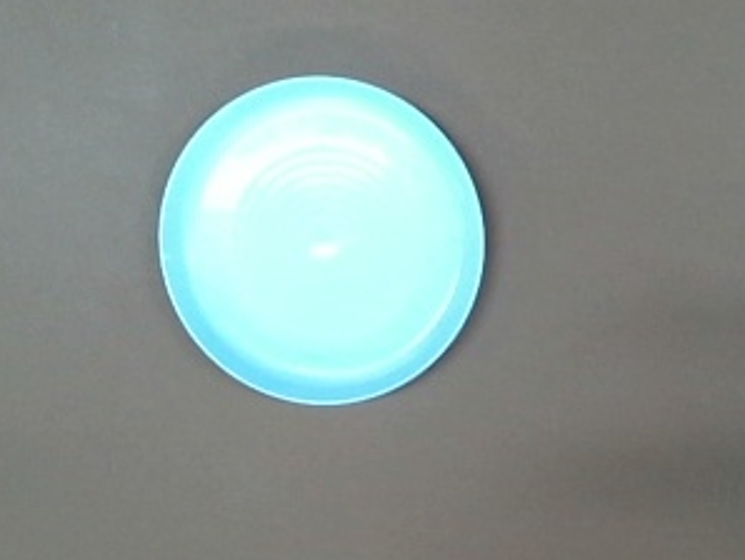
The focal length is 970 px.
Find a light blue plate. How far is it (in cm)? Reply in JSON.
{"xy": [321, 231], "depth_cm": 56.3}
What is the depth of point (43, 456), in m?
0.592
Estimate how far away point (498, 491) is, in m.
0.592
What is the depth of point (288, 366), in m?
0.575
